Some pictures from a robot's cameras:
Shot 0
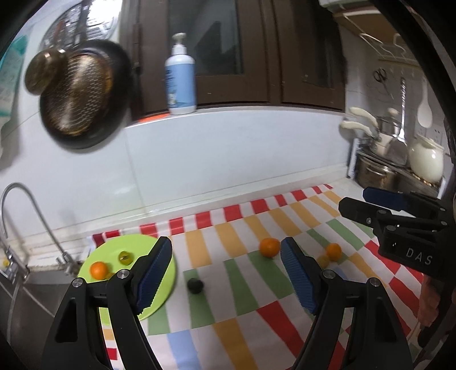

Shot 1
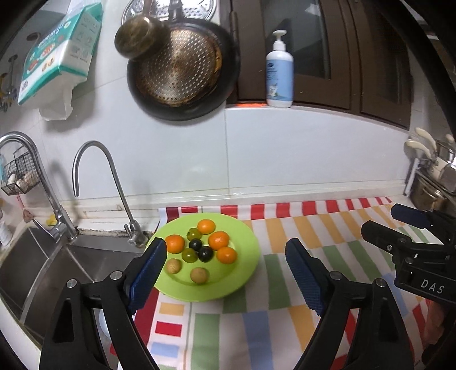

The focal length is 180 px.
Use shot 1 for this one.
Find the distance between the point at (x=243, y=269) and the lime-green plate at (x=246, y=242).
Roughly 65 millimeters
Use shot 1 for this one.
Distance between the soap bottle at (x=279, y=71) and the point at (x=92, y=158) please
Roughly 501 millimeters
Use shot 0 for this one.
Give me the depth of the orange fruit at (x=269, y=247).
Roughly 299 millimeters
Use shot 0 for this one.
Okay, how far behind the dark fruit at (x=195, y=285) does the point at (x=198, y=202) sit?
Roughly 172 millimeters
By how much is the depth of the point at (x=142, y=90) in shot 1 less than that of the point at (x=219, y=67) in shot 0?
101 millimeters
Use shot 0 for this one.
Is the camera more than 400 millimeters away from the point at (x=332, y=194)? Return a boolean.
True
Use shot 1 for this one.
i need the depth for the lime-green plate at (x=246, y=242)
Roughly 330 millimeters
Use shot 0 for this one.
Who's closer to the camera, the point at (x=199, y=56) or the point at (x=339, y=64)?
The point at (x=199, y=56)
